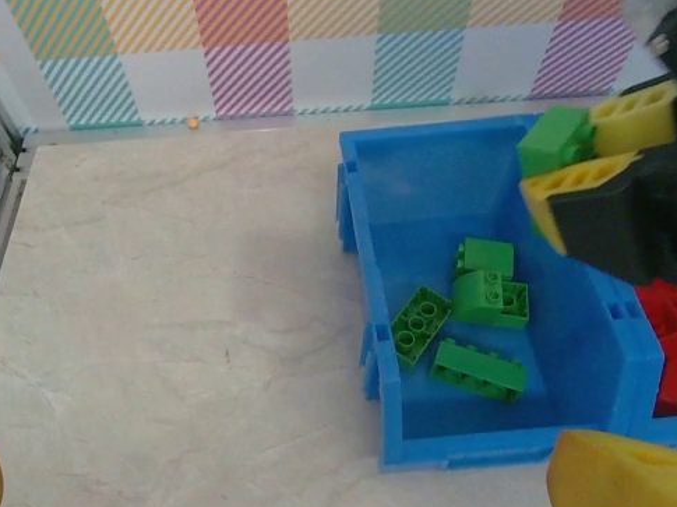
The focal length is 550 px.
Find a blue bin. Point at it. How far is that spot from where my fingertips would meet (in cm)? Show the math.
Where the fingertips would meet: at (273, 463), depth ≈ 9.3 cm
Blue bin: at (420, 187), depth ≈ 46.9 cm
Forward = object depth - fingertip depth = 46.9 - 9.3 = 37.6 cm
Right of the fingertips ≈ 13.0 cm
Down from the fingertips ≈ -9.3 cm
Total distance = √(forward² + right² + down²) = √(37.6² + 13.0² + (-9.3)²) = 40.9 cm
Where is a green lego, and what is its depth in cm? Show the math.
Location: (482, 373)
Opposite edges: (436, 357), (524, 387)
Size in the image = √((524 - 436)² + (387 - 357)²) = 93 px
True size ≈ 6.4 cm
Depth = focal length · true size / size in the image = 550 · 6.4 / 93 = 37.8 cm
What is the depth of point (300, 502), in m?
0.390
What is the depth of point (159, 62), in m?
0.568
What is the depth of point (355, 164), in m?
0.411
